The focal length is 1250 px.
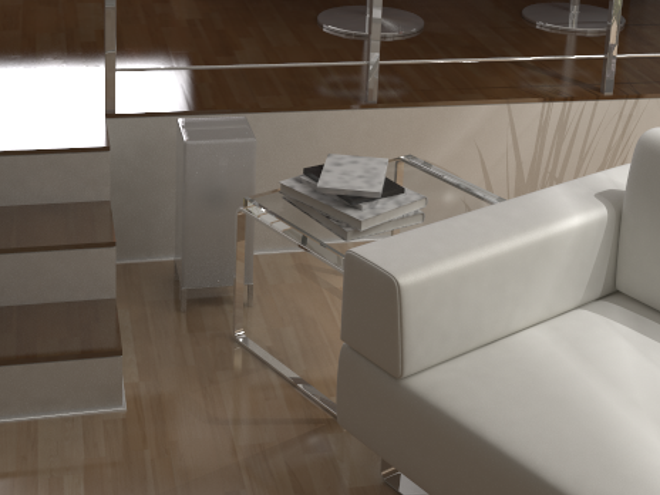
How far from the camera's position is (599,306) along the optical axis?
2.70 metres

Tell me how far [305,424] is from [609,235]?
0.82 meters

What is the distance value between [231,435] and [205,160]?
72 centimetres

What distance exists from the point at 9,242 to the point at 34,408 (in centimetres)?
40

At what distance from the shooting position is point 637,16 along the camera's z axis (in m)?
4.69

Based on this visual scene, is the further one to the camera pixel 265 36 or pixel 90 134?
pixel 265 36

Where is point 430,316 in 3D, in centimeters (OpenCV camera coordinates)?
(19, 13, 242)

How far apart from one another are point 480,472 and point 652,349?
1.57 ft

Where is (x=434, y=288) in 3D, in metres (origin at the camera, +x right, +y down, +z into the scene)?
(0.20, 0.07, 2.41)

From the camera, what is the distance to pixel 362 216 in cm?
290

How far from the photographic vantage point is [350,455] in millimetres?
2873

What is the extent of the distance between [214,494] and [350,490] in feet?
0.93

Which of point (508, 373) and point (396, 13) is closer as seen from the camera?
point (508, 373)

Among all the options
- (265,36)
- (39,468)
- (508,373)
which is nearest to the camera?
(508,373)

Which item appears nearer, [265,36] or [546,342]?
[546,342]

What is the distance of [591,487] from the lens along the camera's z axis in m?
2.15

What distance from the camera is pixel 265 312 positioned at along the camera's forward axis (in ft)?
11.3

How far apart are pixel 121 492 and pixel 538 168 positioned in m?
1.71

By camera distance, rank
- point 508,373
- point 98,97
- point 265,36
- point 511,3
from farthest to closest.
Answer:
point 511,3 → point 265,36 → point 98,97 → point 508,373

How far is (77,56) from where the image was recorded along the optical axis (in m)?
3.94

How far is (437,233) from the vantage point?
8.32 ft

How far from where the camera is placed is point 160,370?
3157mm

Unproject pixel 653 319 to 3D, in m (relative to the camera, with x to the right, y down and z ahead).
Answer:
(0.67, 0.14, 2.64)
